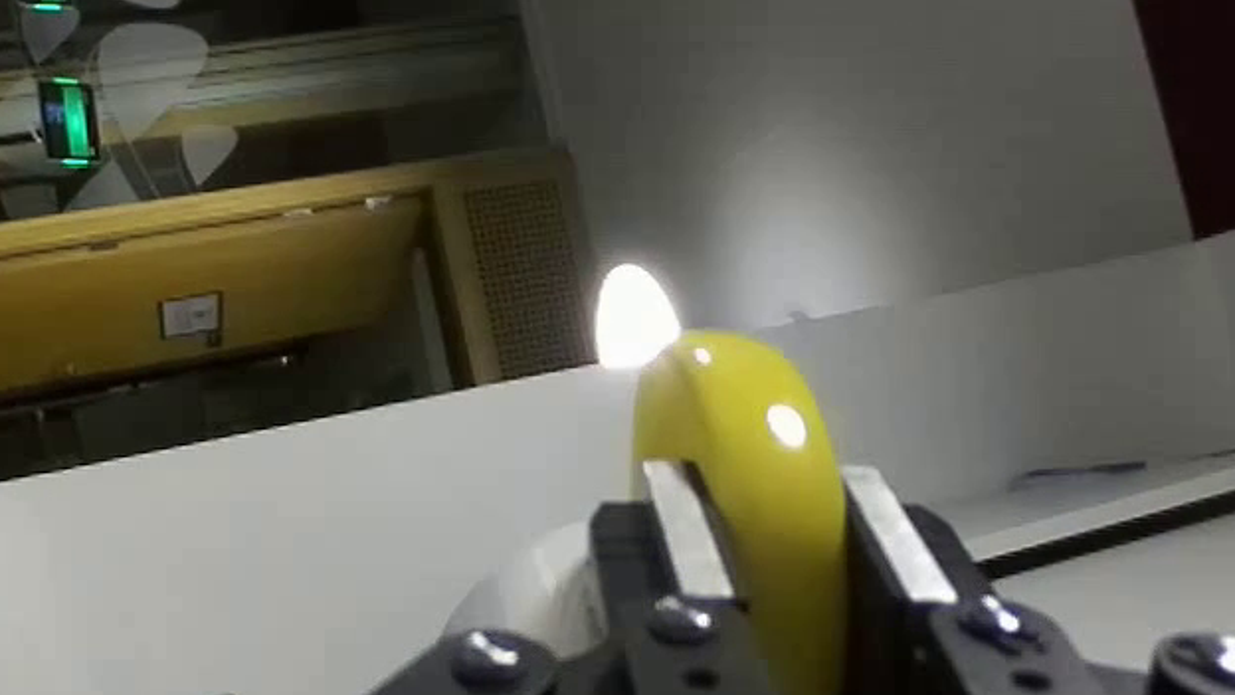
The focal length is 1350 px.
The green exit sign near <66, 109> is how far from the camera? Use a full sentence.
In camera coordinates, the green exit sign near <66, 109> has a depth of 385.6 cm.
